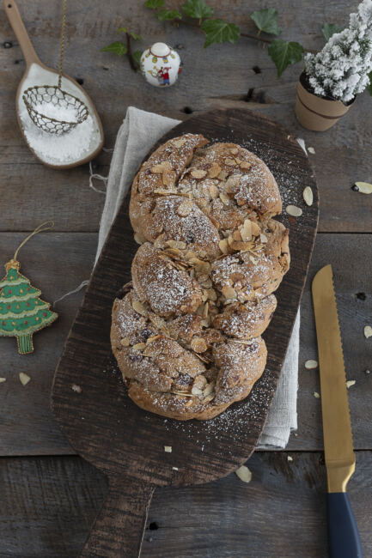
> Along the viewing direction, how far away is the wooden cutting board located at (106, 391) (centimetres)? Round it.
The camera is 64 centimetres from the wooden cutting board located at (106, 391).
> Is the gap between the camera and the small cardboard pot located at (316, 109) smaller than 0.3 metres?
No
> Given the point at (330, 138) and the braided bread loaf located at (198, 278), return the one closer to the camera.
That's the braided bread loaf located at (198, 278).
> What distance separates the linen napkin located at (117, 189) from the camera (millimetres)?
Roughly 712 millimetres.
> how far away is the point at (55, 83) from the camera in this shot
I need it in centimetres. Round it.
Close to 74 centimetres.
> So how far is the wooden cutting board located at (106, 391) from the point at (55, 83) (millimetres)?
~360 millimetres
